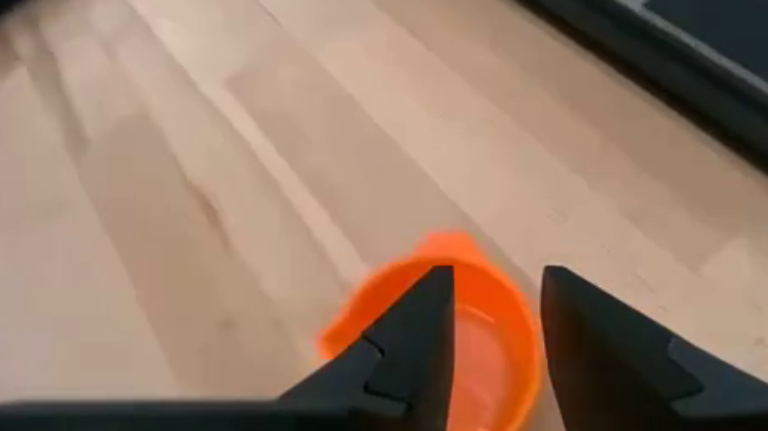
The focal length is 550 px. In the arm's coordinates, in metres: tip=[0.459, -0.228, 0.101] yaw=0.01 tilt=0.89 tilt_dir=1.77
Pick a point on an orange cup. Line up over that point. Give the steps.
Orange cup: at (496, 333)
Going straight down, the gripper lands at: (534, 367)
Gap right in the picture ≈ -0.012 m
Gap up in the picture ≈ 0.012 m
Picture right, in the arm's axes = (cos(yaw), sin(yaw)) = (cos(0.01), sin(0.01)) = (1.000, 0.010)
Picture up, in the arm's axes = (-sin(yaw), cos(yaw)) = (-0.010, 1.000)
Move = gap right * picture right + gap up * picture up = -0.012 * (1.000, 0.010) + 0.012 * (-0.010, 1.000) = (-0.012, 0.012) m
New position = tip + move = (0.459, -0.228) + (-0.012, 0.012) = (0.447, -0.216) m
Length of the move = sqrt((-0.012)^2 + 0.012^2) = 0.017 m
Lined up already (within 0.02 m)? 0.017 < 0.02, so yes
